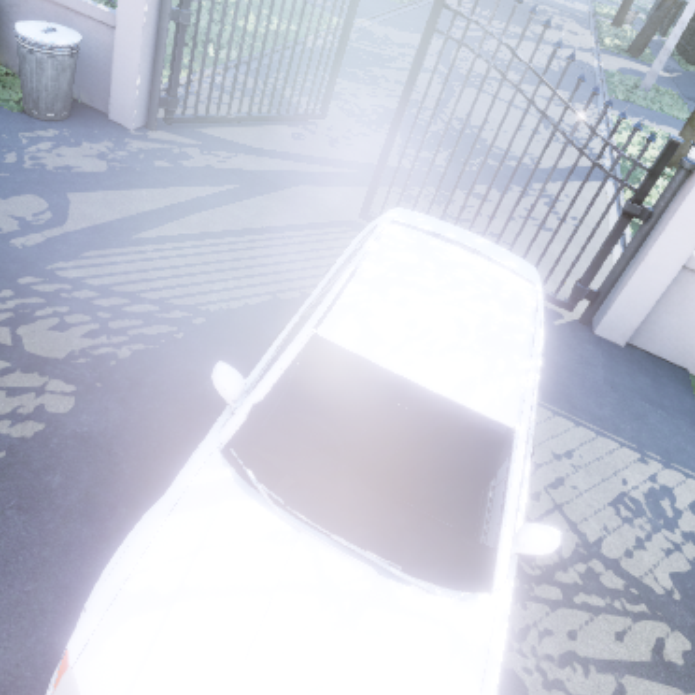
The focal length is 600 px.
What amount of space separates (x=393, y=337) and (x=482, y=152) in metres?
7.90

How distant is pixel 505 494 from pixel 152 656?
1657 millimetres

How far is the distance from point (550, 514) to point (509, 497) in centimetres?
182

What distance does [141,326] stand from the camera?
4.73 m

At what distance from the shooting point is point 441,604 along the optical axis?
2753 mm

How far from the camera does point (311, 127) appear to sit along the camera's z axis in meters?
8.67

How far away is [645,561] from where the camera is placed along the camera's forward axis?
14.9 feet

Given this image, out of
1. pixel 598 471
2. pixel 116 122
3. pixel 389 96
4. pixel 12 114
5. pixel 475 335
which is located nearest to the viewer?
pixel 475 335

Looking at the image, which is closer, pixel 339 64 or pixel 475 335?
pixel 475 335

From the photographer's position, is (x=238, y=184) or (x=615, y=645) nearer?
(x=615, y=645)

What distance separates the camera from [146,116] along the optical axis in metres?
7.13

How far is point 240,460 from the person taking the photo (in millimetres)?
2952

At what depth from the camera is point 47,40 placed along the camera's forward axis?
5.92 m

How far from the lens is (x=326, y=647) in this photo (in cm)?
252

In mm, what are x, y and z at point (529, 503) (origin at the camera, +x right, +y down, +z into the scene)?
(1340, 1110, 4614)

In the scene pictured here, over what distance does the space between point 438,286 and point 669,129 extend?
15.4 metres

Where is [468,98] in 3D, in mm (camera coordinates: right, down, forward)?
(2629, -5472, 12389)

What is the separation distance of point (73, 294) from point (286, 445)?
2.70 metres

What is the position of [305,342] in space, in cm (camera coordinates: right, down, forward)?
(-22, -4, 316)

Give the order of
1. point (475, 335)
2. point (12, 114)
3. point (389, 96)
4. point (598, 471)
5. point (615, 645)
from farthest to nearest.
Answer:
point (389, 96)
point (12, 114)
point (598, 471)
point (615, 645)
point (475, 335)

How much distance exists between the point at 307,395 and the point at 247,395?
0.77 m

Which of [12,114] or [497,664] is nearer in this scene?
[497,664]

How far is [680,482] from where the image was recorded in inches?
208
